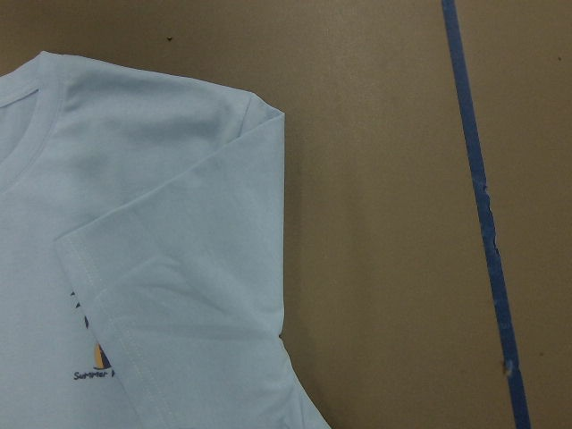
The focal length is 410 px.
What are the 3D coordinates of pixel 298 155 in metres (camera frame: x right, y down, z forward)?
(0.009, -0.043, 0.308)

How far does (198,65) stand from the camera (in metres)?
0.317

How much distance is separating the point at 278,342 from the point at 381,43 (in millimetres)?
235

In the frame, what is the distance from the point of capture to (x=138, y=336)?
11.42 inches

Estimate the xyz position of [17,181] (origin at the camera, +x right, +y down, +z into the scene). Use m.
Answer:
(-0.201, -0.023, 0.307)

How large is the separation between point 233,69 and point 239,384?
0.231 metres

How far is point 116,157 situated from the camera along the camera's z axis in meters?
0.309

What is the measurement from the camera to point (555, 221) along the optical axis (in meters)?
0.296

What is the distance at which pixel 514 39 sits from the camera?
0.314 m

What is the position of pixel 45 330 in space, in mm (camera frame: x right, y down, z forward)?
(-172, 83, 293)

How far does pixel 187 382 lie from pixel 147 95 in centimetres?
21.2

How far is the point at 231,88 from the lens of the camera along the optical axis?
1.025 ft

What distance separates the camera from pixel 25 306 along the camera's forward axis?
0.295 m

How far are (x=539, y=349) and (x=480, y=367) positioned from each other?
43 millimetres

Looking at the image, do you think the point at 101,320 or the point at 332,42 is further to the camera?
the point at 332,42

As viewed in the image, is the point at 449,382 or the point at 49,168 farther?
the point at 49,168

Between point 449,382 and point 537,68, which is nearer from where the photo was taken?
point 449,382

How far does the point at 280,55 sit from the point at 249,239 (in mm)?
142

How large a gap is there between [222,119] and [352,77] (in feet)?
0.338

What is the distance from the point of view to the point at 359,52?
1.036ft

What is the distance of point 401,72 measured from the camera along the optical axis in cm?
31.3
